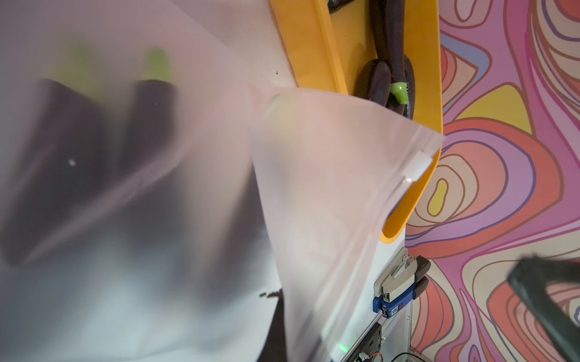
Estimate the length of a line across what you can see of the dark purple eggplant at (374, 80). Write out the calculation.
Real size ≈ 4.5 cm
Edge pixels: (359, 74), (389, 86)
Size in pixels = √((389 − 359)² + (86 − 74)²) = 32 px
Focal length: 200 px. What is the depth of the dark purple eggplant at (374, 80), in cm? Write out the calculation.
Distance from the camera = focal length × real size ÷ size in pixels = 200 × 4.5 ÷ 32 = 28.1 cm
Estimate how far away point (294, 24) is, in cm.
17.9
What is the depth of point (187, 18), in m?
0.15
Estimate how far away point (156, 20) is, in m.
0.14
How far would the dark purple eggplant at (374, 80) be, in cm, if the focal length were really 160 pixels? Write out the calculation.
Distance from the camera = focal length × real size ÷ size in pixels = 160 × 4.5 ÷ 32 = 22.5 cm
